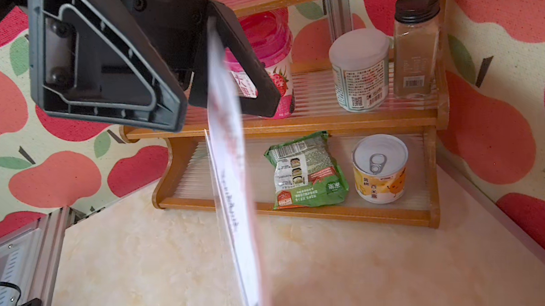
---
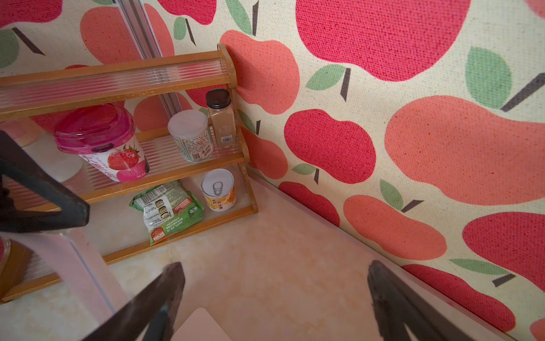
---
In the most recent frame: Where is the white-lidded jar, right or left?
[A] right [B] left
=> B
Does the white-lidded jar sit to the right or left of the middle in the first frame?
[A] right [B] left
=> A
